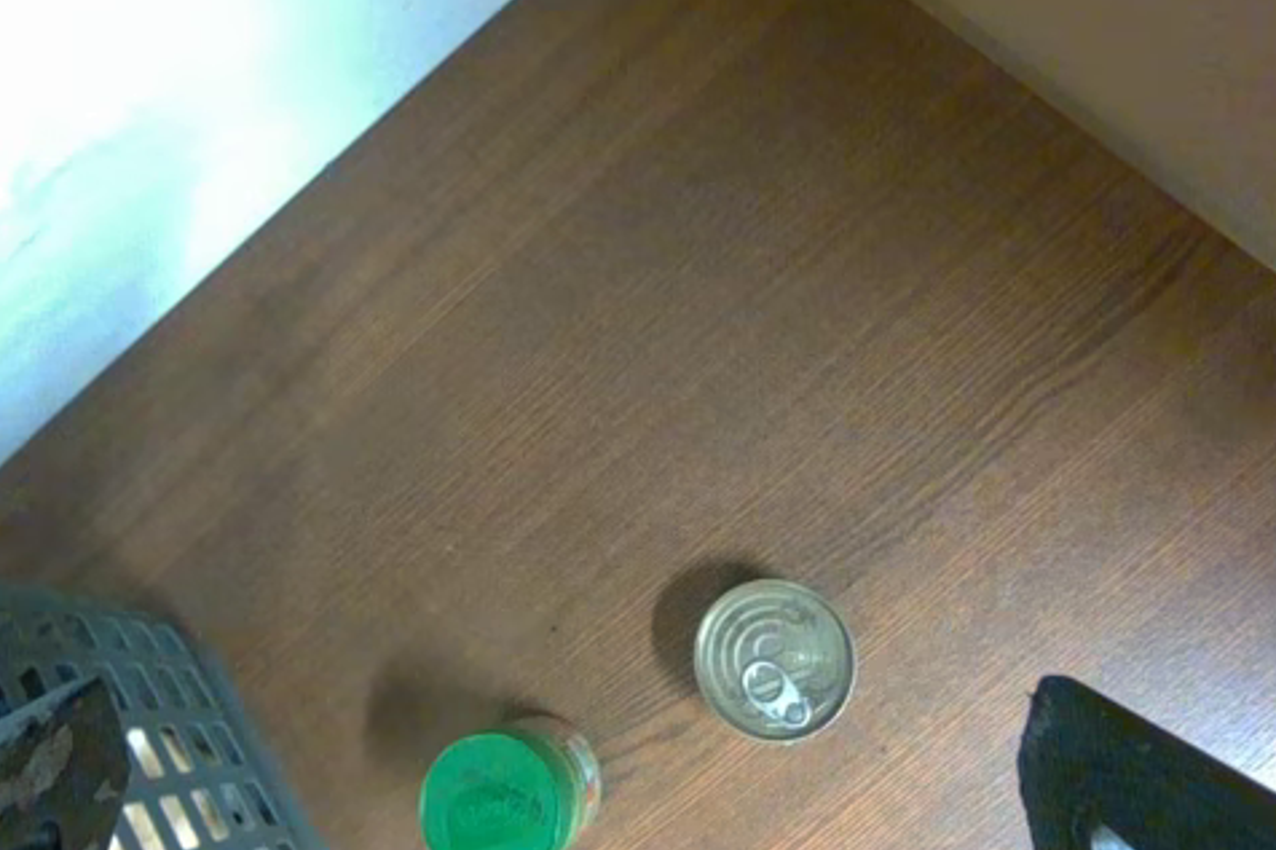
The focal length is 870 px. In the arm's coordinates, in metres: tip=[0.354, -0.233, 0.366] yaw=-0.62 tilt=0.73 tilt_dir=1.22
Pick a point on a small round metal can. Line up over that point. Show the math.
Small round metal can: at (776, 647)
Spot straight below the gripper: (746, 661)
Gap right in the picture ≈ 0.013 m
Gap up in the picture ≈ 0.007 m
Picture right, in the arm's axes = (cos(yaw), sin(yaw)) = (cos(-0.62), sin(-0.62)) = (0.814, -0.581)
Picture up, in the arm's axes = (-sin(yaw), cos(yaw)) = (0.581, 0.814)
Move = gap right × picture right + gap up × picture up = 0.013 × (0.814, -0.581) + 0.007 × (0.581, 0.814) = (0.015, -0.002) m
New position = tip + move = (0.354, -0.233) + (0.015, -0.002) = (0.369, -0.235) m
Distance to move = √(0.015² + (-0.002)²) = 0.015 m
Lined up before the move (within 0.02 m)? 0.015 < 0.02, so yes
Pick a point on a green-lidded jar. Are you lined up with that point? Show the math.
Green-lidded jar: at (513, 786)
Spot straight below the gripper: (746, 661)
Gap right in the picture ≈ -0.100 m
Gap up in the picture ≈ -0.053 m
Picture right, in the arm's axes = (cos(yaw), sin(yaw)) = (cos(-0.62), sin(-0.62)) = (0.814, -0.581)
Picture up, in the arm's axes = (-sin(yaw), cos(yaw)) = (0.581, 0.814)
Move = gap right × picture right + gap up × picture up = -0.100 × (0.814, -0.581) + (-0.053) × (0.581, 0.814) = (-0.112, 0.015) m
New position = tip + move = (0.354, -0.233) + (-0.112, 0.015) = (0.242, -0.218) m
Distance to move = √((-0.112)² + 0.015²) = 0.113 m
Lined up (within 0.02 m)? 0.113 ≥ 0.02, so no
